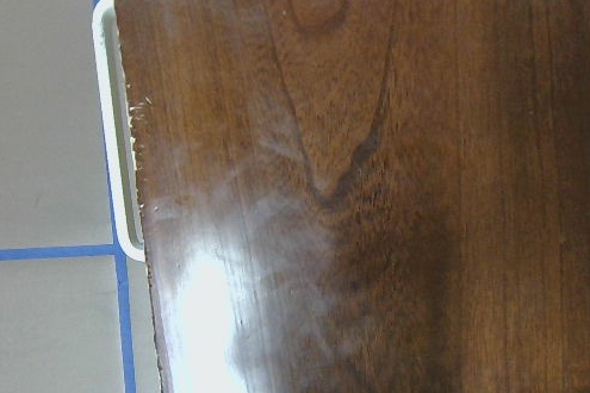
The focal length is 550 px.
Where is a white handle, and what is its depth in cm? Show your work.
Position in the image: (103, 20)
Edges: (101, 0), (131, 258)
Apparent size = √((131 − 101)² + (258 − 0)²) = 260 px
Physical size ≈ 16.0 cm
Depth = focal length × physical size ÷ apparent size = 550 × 16.0 ÷ 260 = 33.8 cm
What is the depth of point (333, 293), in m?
0.291
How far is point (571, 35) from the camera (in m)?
0.282
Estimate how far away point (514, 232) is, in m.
0.288
